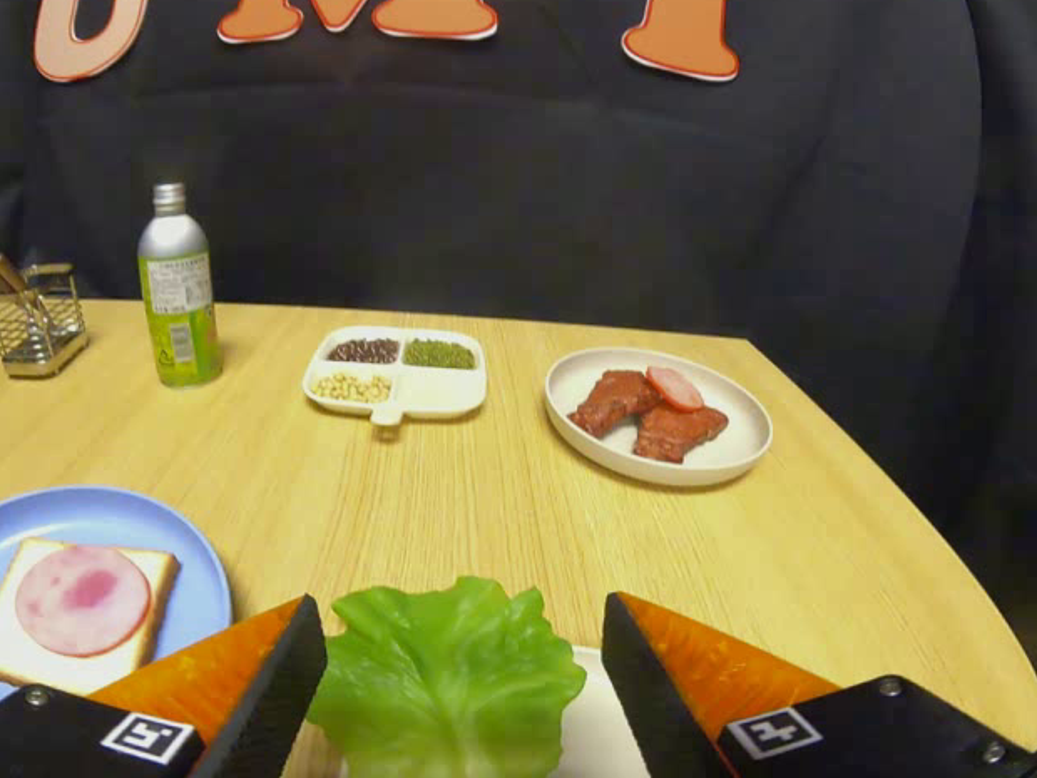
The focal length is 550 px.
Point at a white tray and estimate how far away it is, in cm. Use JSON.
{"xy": [432, 390], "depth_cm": 47.3}
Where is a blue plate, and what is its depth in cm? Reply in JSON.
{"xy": [76, 516], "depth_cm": 26.7}
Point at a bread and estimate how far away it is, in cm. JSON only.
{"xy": [91, 670], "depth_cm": 17.4}
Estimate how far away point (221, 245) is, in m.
0.696
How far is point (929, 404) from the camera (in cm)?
73.6
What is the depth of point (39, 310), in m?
0.412
